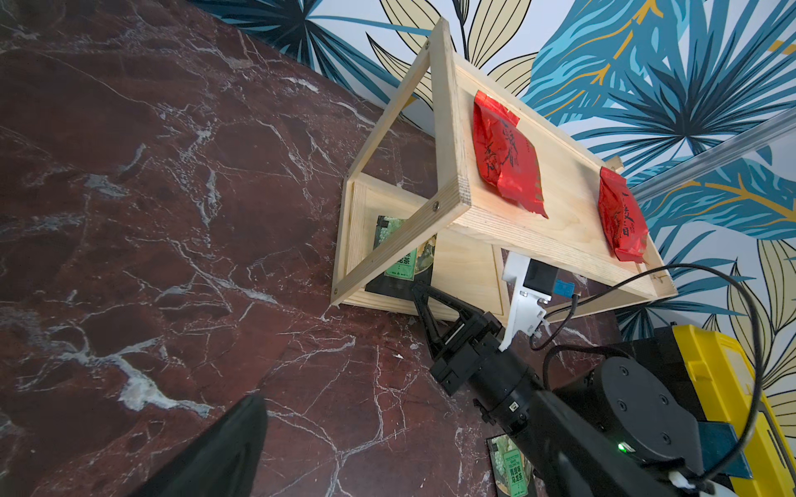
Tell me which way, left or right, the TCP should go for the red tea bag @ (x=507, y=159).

Right, judging by the image.

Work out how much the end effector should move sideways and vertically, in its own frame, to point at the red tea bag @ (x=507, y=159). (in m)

Move 0.080 m right and 0.050 m up.

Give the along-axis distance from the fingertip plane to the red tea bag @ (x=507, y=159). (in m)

About 0.146 m.

